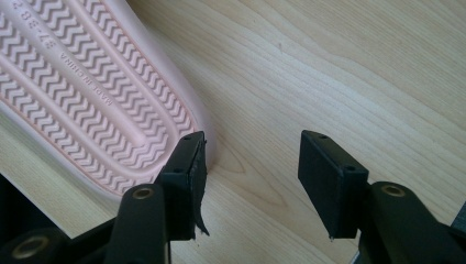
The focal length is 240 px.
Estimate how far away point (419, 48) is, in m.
0.199
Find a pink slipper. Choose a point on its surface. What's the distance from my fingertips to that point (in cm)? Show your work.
Where the fingertips would meet: at (251, 145), depth ≈ 11.2 cm
Pink slipper: at (98, 95), depth ≈ 14.9 cm
Forward = object depth - fingertip depth = 14.9 - 11.2 = 3.7 cm
Right of the fingertips ≈ -9.3 cm
Down from the fingertips ≈ -2.9 cm
Total distance = √(forward² + right² + down²) = √(3.7² + (-9.3)² + (-2.9)²) = 10.4 cm
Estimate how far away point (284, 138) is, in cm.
18.9
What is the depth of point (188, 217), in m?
0.075
